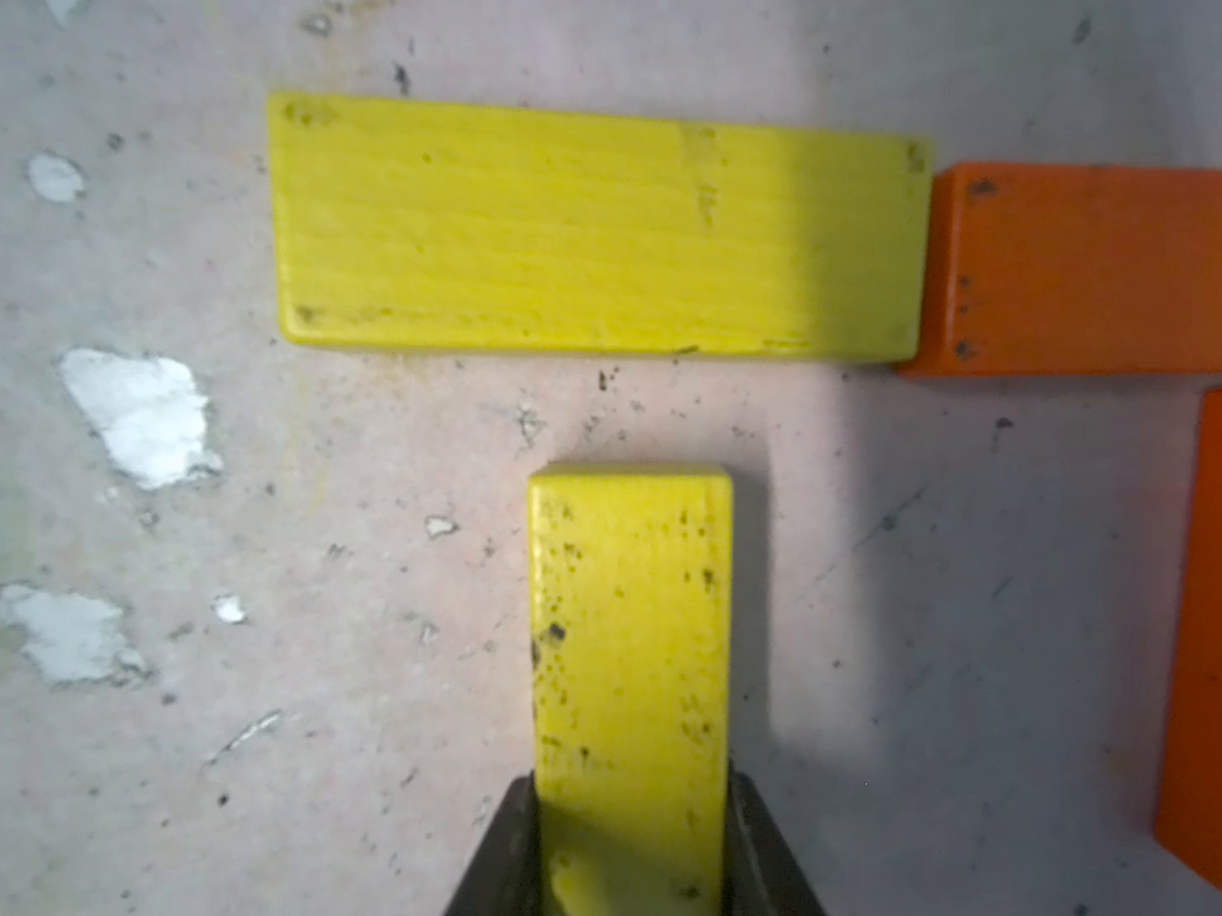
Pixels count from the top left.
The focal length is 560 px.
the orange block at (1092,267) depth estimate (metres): 0.086
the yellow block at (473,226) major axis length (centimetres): 9.0
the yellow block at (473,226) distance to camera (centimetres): 7.6
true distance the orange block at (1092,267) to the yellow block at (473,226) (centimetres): 9.3
